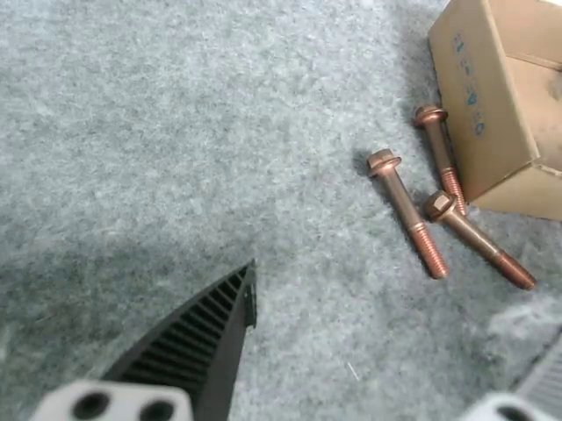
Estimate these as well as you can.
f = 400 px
**What is the depth value of pixel (x=493, y=32)? A rough figure will do.**
23 centimeters

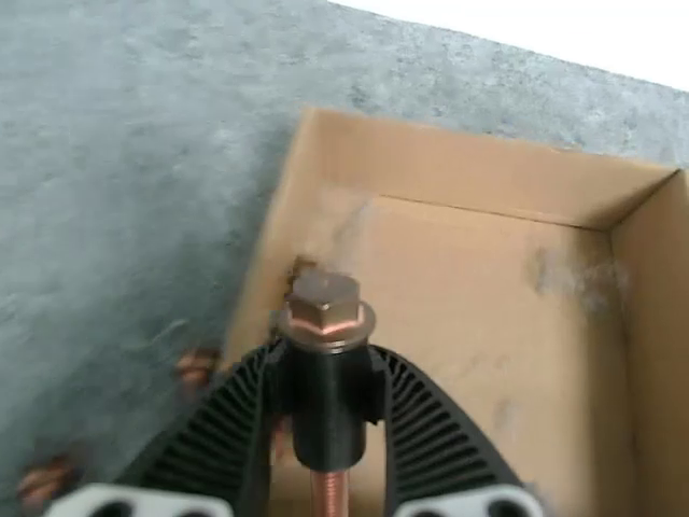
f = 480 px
**What is the depth value of pixel (x=506, y=402)? A rough figure will do.**
20 centimeters

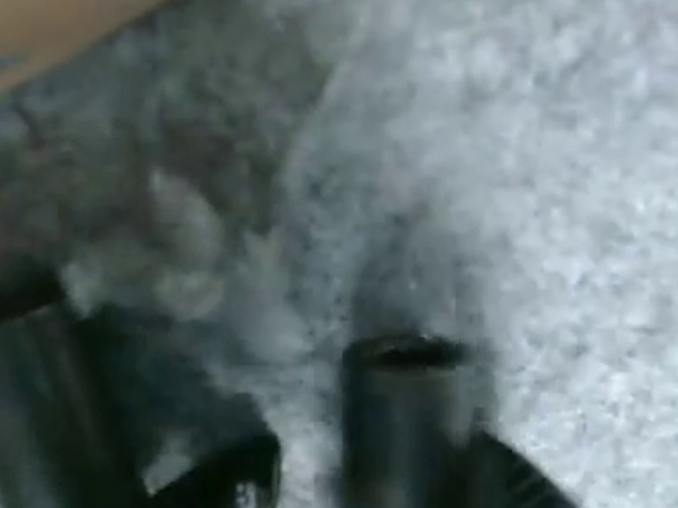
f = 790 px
**What is the depth value of pixel (x=13, y=454)? A rough figure will do.**
10 centimeters

